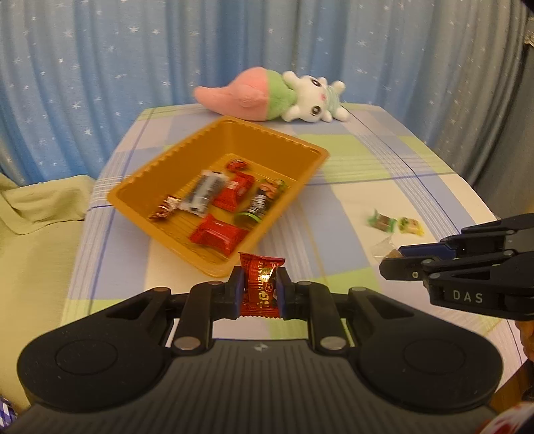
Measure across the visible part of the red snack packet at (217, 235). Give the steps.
Actual span ≈ 3.5 cm
Opposite edges: (212, 247), (224, 222)
Span in the image = √((224 − 212)² + (247 − 222)²) = 28 px
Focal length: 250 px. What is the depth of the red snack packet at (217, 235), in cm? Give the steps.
Distance from the camera = focal length × actual span ÷ span in the image = 250 × 3.5 ÷ 28 = 31.2 cm
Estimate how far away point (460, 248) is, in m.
0.151
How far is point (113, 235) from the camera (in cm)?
32.3
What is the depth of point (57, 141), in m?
0.719
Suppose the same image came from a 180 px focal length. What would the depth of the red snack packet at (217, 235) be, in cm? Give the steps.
Distance from the camera = focal length × actual span ÷ span in the image = 180 × 3.5 ÷ 28 = 22.5 cm
